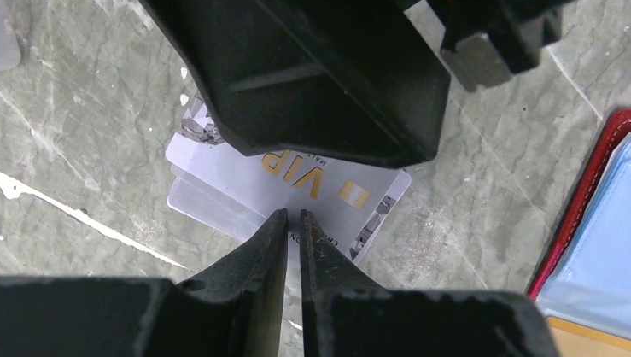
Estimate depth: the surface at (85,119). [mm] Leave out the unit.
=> 154
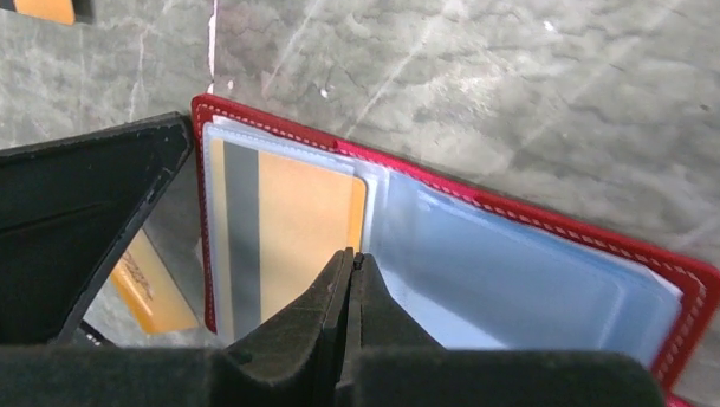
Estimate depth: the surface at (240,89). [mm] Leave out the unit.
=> 164
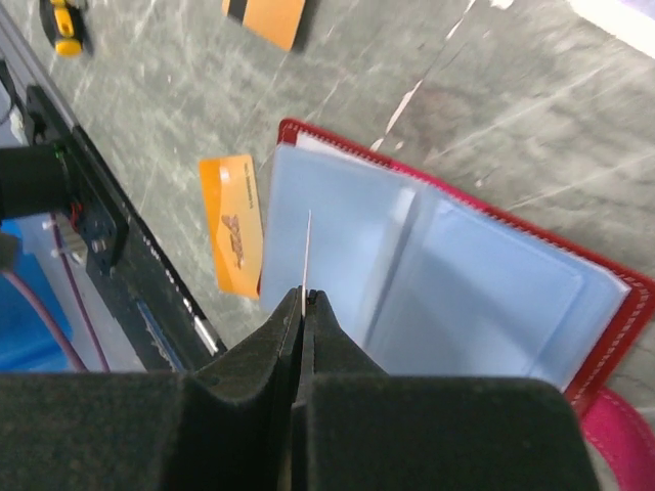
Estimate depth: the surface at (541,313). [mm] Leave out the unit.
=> 152
